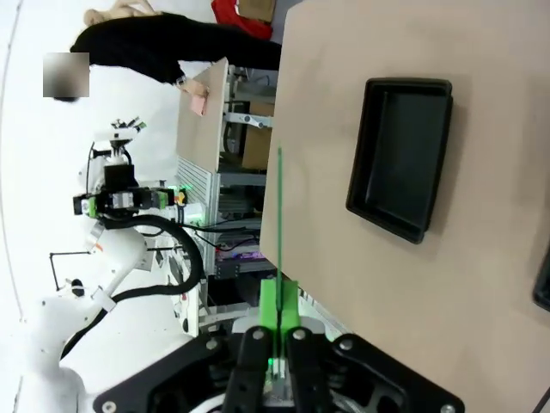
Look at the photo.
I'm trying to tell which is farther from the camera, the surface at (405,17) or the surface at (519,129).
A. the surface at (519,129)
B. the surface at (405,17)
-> B. the surface at (405,17)
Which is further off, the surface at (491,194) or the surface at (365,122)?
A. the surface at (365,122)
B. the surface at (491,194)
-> A. the surface at (365,122)
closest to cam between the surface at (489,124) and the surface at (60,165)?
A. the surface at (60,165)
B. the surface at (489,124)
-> B. the surface at (489,124)
